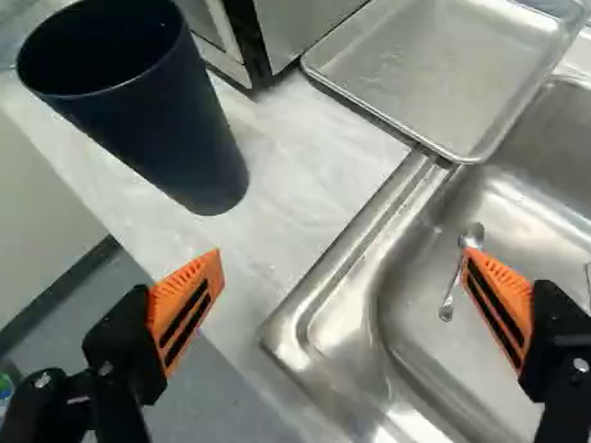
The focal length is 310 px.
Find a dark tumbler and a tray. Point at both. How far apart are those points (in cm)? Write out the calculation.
Dark tumbler: pixel (113, 60), depth: about 20.7 cm
Tray: pixel (447, 54), depth: about 39.4 cm
Gap across the image: about 30.4 cm
Depth gap = 39.4 - 20.7 = 18.7 cm
Total distance = sqrt(gap across the image^2 + depth gap^2) = sqrt(30.4^2 + 18.7^2) = 35.7 cm
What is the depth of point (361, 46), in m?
0.400
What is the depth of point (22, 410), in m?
0.090
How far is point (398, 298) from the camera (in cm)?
45.1
